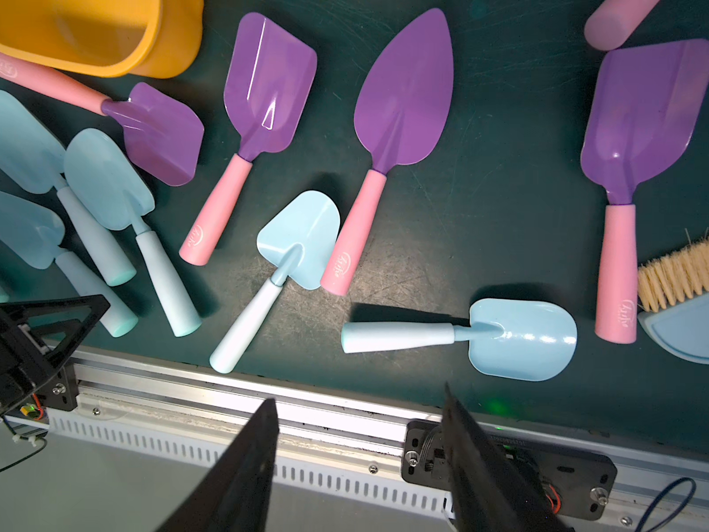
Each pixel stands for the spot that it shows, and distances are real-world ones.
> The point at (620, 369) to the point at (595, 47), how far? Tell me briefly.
Best guess: 25.3 cm.
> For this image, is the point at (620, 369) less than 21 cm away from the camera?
no
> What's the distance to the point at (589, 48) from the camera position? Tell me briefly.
It's about 21.1 cm away.
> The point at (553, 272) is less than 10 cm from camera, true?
no
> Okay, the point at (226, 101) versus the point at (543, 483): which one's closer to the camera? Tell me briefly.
Closer: the point at (226, 101)
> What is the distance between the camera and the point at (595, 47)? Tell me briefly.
19.1 cm or so.
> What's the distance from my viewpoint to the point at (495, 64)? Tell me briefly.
It's roughly 22.3 cm from the lens.
